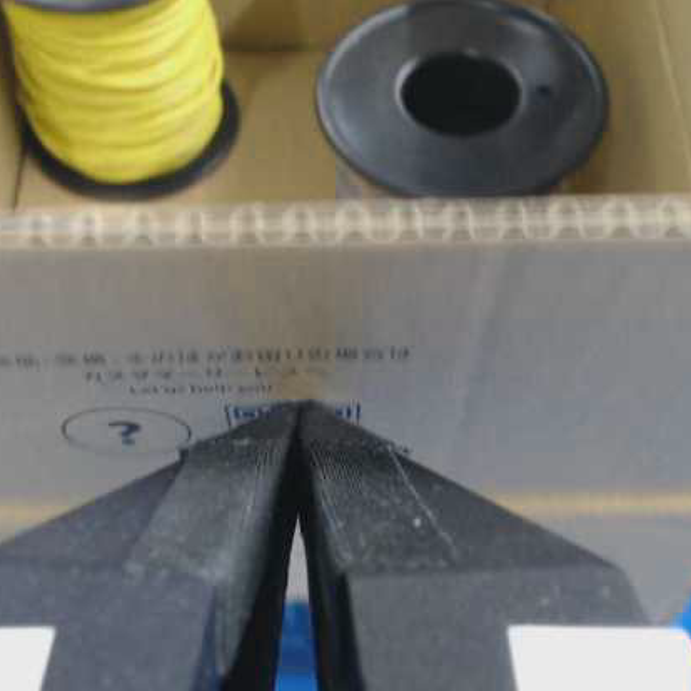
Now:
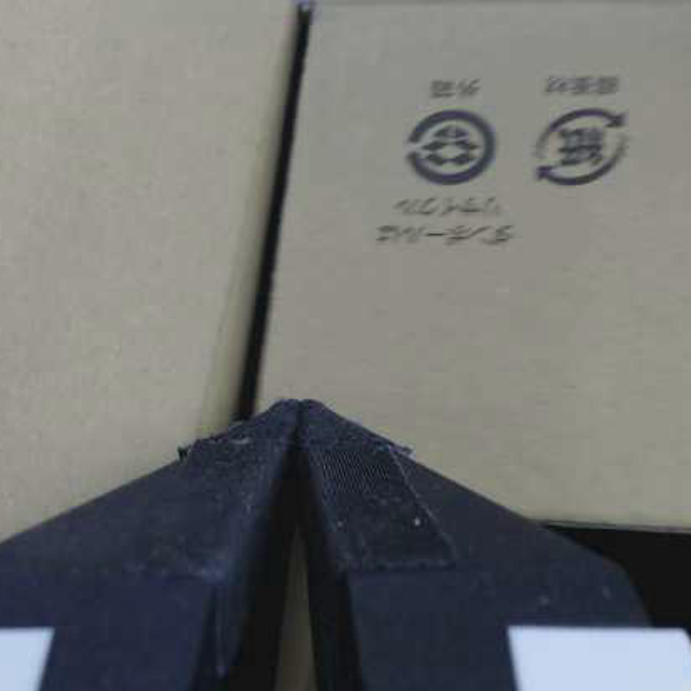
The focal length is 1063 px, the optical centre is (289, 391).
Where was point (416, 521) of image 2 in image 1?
on the gripper
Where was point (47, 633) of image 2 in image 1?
on the gripper
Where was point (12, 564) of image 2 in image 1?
on the gripper
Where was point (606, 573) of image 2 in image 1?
on the gripper
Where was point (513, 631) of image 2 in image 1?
on the gripper
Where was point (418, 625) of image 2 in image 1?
on the gripper
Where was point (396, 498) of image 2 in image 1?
on the gripper
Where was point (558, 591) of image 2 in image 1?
on the gripper
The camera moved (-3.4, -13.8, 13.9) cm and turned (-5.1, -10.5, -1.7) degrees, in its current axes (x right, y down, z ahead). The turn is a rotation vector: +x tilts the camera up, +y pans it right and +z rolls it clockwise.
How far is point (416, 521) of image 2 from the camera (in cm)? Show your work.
In image 1: it moves with the camera, so can't triangulate
Depth ~ 9.2 cm
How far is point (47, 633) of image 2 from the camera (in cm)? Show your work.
In image 1: it moves with the camera, so can't triangulate
Depth ~ 7.0 cm
